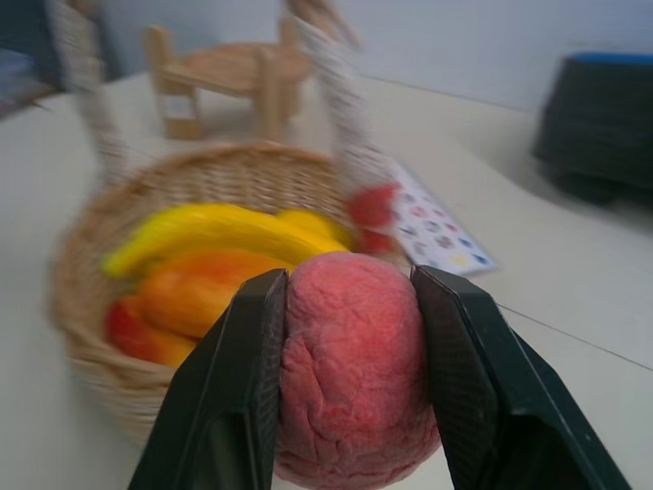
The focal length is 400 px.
Input: Is it the point at (365, 435) or the point at (144, 169) that's farther from the camera?
Output: the point at (144, 169)
Input: Is the point at (200, 265) located more distant from the camera compared to the point at (237, 307)? (Y/N)
Output: Y
Input: Of the two, the pink peach near (352, 382) and the point at (519, 191), which one is farther back?
Output: the point at (519, 191)
Input: What's the distance between the point at (237, 307) and the point at (519, 191)?
Output: 453 mm
Input: I'd like the distance from the camera to the point at (367, 460).
Output: 74 mm
Input: Estimate how far from the lens the point at (565, 197) is.
Output: 439 mm
